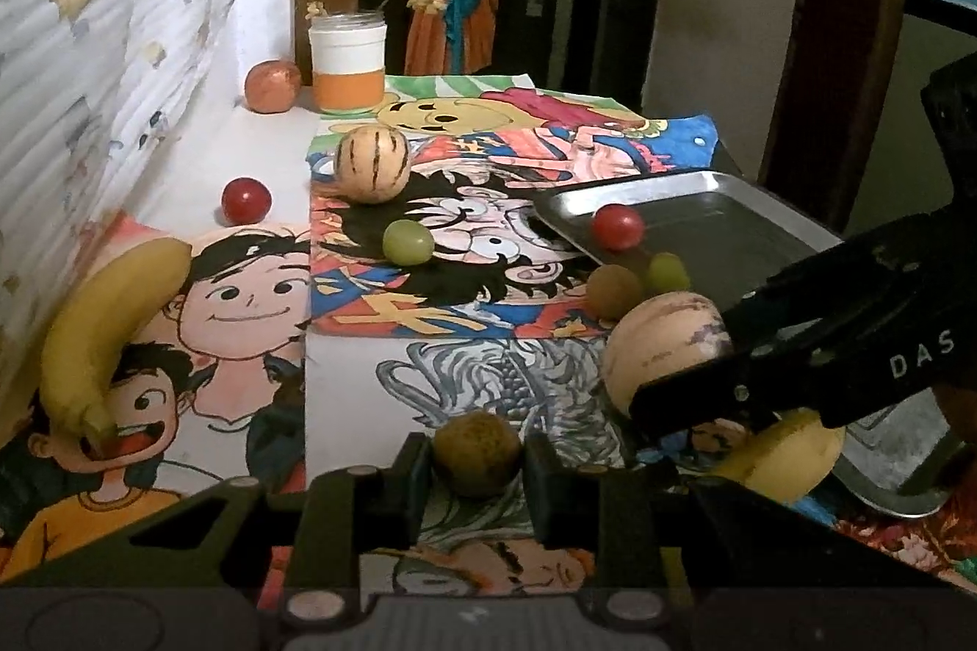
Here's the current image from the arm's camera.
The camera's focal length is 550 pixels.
Question: What gripper opening do I need for the small brown round fruit at (478, 444) (centimetres)? Digits only.
Answer: 2

Question: Tell me the distance between the yellow fruit at (787, 457) and the reddish round fruit at (272, 86). Measure in centimetres. Digits only.
Answer: 56

Question: How far is the reddish round fruit at (272, 86) from where the picture was taken (centimetres)? Digits only.
Answer: 51

